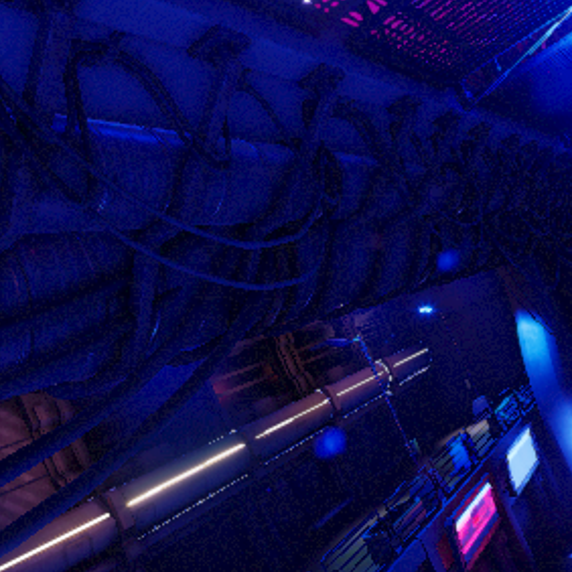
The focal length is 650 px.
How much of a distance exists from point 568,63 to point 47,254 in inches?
347

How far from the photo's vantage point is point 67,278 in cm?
582

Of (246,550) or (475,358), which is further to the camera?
(475,358)

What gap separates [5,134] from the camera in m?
4.66

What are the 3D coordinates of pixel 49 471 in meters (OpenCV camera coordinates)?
(-5.54, 4.58, 16.63)

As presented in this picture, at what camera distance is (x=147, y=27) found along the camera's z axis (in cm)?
492

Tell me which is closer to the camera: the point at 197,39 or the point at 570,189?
the point at 197,39

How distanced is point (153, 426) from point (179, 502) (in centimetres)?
1322

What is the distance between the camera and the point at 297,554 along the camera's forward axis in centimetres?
2117

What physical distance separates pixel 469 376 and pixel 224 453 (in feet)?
50.1

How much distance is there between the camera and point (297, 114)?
24.7 feet

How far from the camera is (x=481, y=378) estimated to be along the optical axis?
30.9 metres

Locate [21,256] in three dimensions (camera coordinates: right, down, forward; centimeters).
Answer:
(-201, -19, 559)

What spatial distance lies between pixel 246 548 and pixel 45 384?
15673 mm

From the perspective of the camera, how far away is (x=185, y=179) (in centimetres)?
570

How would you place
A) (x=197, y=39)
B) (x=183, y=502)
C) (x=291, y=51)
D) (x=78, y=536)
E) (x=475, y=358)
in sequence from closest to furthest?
(x=197, y=39) → (x=291, y=51) → (x=78, y=536) → (x=183, y=502) → (x=475, y=358)

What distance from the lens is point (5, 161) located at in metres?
4.61

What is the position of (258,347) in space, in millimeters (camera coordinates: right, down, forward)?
(-829, 2417, 24750)

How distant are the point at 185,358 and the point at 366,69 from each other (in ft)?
12.8

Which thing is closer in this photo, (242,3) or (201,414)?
(242,3)

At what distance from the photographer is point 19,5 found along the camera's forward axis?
419 centimetres

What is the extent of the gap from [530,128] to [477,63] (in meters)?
4.96

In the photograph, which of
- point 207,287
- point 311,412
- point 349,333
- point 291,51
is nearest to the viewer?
point 291,51
